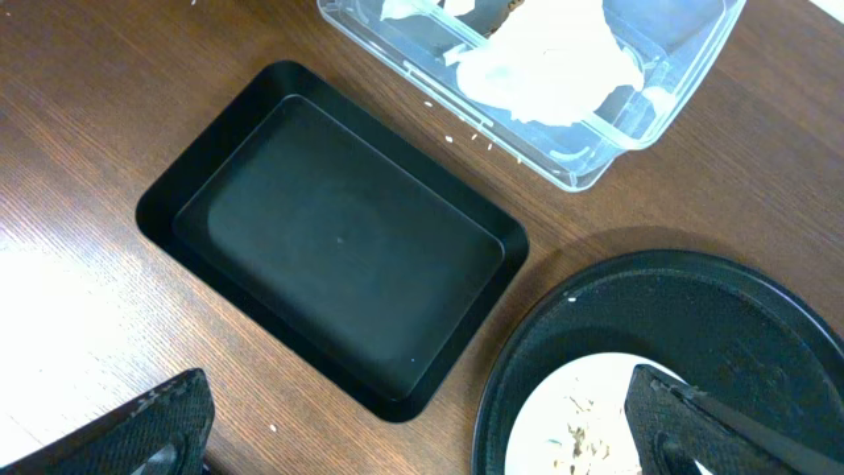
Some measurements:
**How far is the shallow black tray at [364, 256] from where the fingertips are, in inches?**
11.2 inches

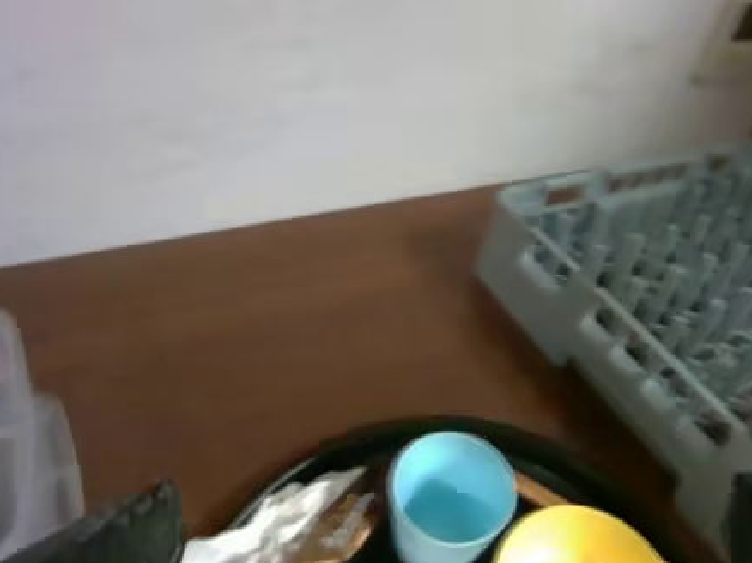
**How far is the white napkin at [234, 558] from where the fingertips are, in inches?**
12.0 inches

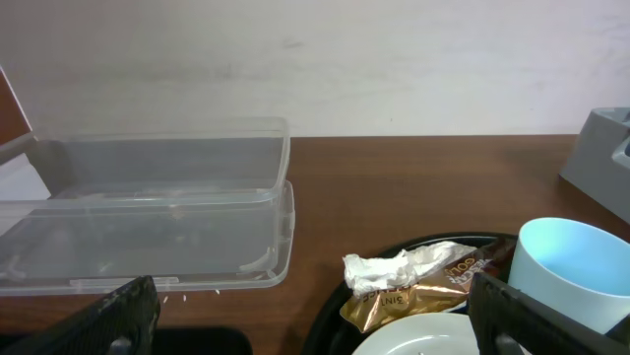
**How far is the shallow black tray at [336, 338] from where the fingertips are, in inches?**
7.2 inches

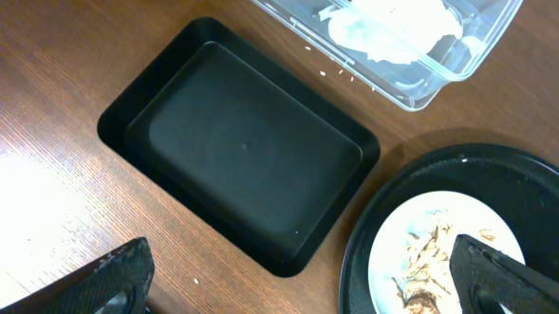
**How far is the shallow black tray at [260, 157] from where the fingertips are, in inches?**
11.2 inches

